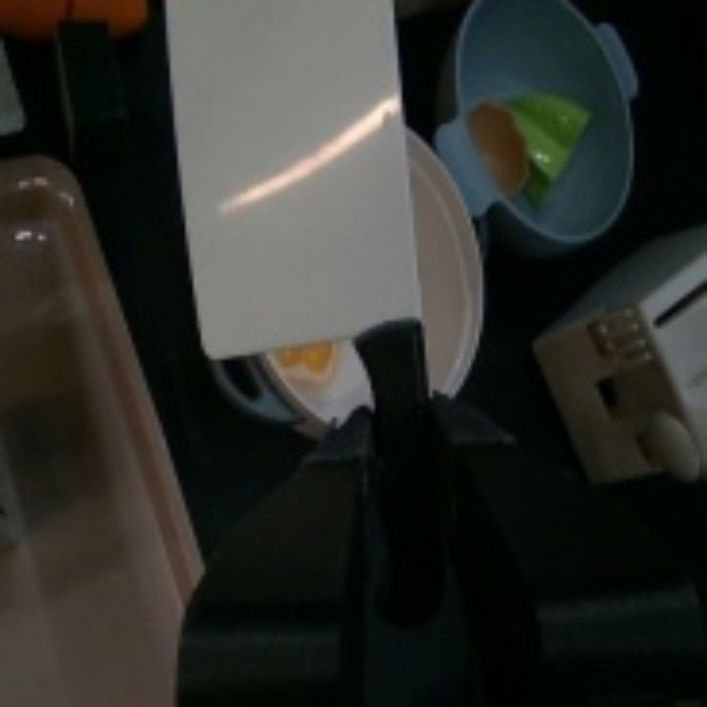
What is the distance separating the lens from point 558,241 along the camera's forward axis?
0.32 m

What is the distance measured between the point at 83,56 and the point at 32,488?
14.4 cm

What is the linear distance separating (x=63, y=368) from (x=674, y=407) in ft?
0.93

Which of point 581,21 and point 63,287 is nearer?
point 63,287

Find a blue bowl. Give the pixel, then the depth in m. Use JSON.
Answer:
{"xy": [531, 98], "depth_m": 0.363}

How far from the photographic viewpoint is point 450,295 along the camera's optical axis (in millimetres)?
300

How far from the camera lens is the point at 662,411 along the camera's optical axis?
28.5 centimetres

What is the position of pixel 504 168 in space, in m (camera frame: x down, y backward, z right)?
(-0.079, -0.342, 0.085)

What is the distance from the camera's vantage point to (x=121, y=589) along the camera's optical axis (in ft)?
0.89

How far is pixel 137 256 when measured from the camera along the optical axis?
1.002 ft

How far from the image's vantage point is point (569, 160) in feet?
1.25

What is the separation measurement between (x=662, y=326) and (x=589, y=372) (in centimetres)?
6.3

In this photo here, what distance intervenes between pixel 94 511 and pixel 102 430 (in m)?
0.03

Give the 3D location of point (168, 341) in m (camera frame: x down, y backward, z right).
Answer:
(-0.004, -0.302, -0.091)

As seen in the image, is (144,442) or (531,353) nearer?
(144,442)

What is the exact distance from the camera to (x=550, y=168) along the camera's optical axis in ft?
1.16

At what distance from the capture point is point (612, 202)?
35.0 centimetres

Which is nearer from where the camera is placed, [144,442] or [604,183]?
[144,442]
